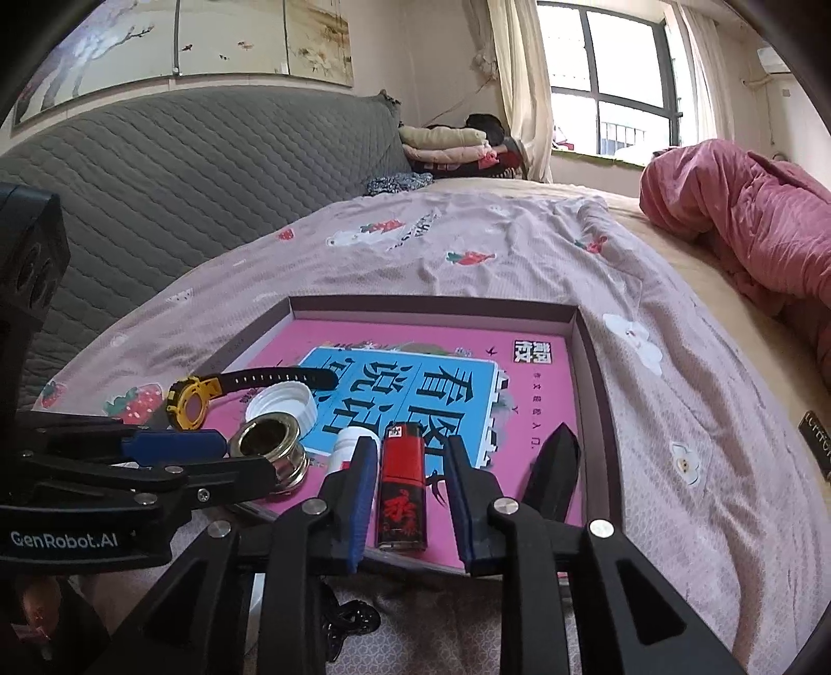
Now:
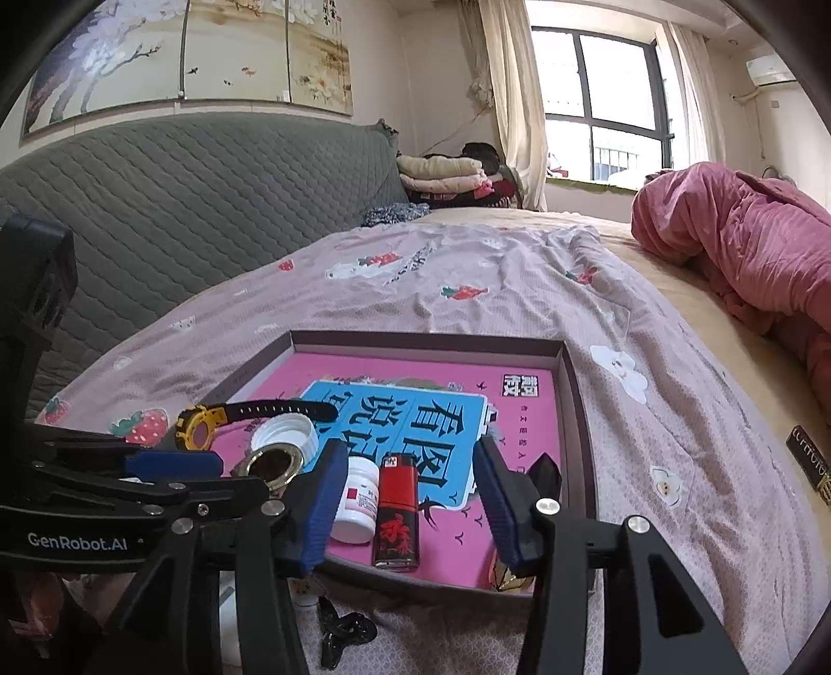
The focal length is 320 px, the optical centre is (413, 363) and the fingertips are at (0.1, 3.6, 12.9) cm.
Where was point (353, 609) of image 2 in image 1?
[354, 596]
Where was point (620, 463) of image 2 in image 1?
[639, 437]
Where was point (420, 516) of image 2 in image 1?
[428, 492]
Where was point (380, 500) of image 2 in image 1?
[384, 474]
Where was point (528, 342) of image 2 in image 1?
[540, 306]
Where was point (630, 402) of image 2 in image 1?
[647, 373]
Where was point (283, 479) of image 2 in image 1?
[278, 452]
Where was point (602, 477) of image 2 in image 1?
[622, 450]
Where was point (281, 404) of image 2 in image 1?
[278, 372]
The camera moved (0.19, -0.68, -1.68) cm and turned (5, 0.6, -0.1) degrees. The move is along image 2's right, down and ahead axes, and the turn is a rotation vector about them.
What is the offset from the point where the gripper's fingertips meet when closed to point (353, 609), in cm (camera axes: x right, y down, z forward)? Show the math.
Match in image 1: (354, 596)
Lens distortion: too large to triangulate
Depth ≈ 12.7 cm
Right of the camera ≈ -3.1 cm
Down from the camera ≈ 12.8 cm
From the fingertips = (right, down, depth) − fingertips = (-3.1, 12.8, 12.7) − (0.1, 3.6, 12.9) = (-3.2, 9.2, -0.2) cm
Between the fingers? no
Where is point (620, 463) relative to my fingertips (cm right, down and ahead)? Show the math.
Match in image 1: (639, 437)
Lens distortion: too large to triangulate
Depth ≈ 18.0 cm
Right of the camera ≈ 14.4 cm
Down from the camera ≈ 7.0 cm
From the fingertips = (right, down, depth) − fingertips = (14.4, 7.0, 18.0) − (0.1, 3.6, 12.9) = (14.3, 3.4, 5.1) cm
Between the fingers? no
